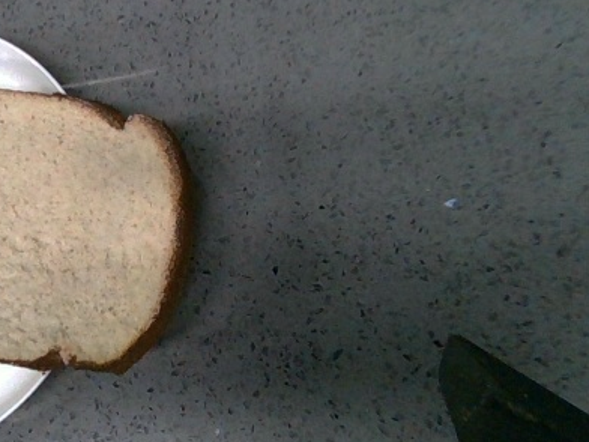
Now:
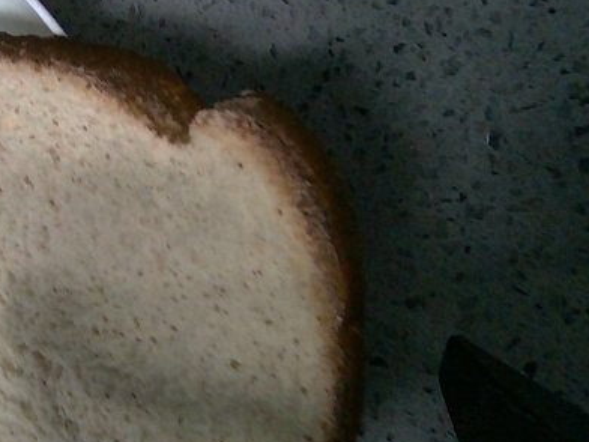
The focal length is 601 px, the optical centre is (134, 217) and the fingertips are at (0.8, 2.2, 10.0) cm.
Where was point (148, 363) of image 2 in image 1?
[95, 231]
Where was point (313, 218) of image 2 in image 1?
[171, 155]
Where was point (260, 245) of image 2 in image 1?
[150, 170]
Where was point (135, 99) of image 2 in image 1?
[102, 112]
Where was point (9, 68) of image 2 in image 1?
[45, 100]
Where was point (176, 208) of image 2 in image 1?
[115, 158]
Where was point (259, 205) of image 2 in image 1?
[150, 153]
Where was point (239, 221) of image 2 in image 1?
[142, 161]
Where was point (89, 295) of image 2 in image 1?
[68, 203]
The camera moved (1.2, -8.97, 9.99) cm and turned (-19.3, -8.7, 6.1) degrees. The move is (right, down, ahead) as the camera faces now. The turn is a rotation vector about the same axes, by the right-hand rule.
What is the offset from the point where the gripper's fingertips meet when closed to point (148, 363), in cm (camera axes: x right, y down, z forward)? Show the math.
In image 1: (95, 231)
Lens distortion: small
Corrected for the turn = (95, 231) rotated by (19.3, 8.7, -6.1) degrees = (178, 21)
Parallax in y = 21 - 363 = -342 px
Pixels from centre = 21 - 217 = -196 px
Depth = (focal length * move down - pixels from centre * move ahead) / parallax = (601 * (-8.97) - (-196) * 9.99) / (-342) = (-5390.97 - (-1958.04)) / (-342) = -3432.93 / (-342) = 10.0 cm
Right of the camera = (x - centre x) * depth / focal length = (148 - 134) * 10.0 / 601 = 0.2 cm
Down from the camera = (y - centre y) * depth / focal length = (363 - 217) * 10.0 / 601 = 2.4 cm
Offset = (right, down, depth) - fingertips = (0.2, 2.4, 10.0) - (0.8, 2.2, 10.0) = (-0.6, 0.2, 0.0) cm
Would closing now pinch that exact spot? yes
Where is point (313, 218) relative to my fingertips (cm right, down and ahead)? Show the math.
In image 1: (171, 155)
Lens distortion: small
Corrected for the turn = (171, 155) rotated by (19.3, 8.7, -6.1) degrees = (254, -79)
Parallax in y = -79 - 218 = -297 px
Pixels from centre = -79 - 217 = -296 px
Depth = (focal length * move down - pixels from centre * move ahead) / parallax = (601 * (-8.97) - (-296) * 9.99) / (-297) = (-5390.97 - (-2957.04)) / (-297) = -2433.93 / (-297) = 8.2 cm
Right of the camera = (x - centre x) * depth / focal length = (313 - 134) * 8.2 / 601 = 2.4 cm
Down from the camera = (y - centre y) * depth / focal length = (218 - 217) * 8.2 / 601 = 0.0 cm
Offset = (right, down, depth) - fingertips = (2.4, 0.0, 8.2) - (0.8, 2.2, 10.0) = (1.6, -2.2, -1.8) cm
Would closing now pinch that exact spot? no
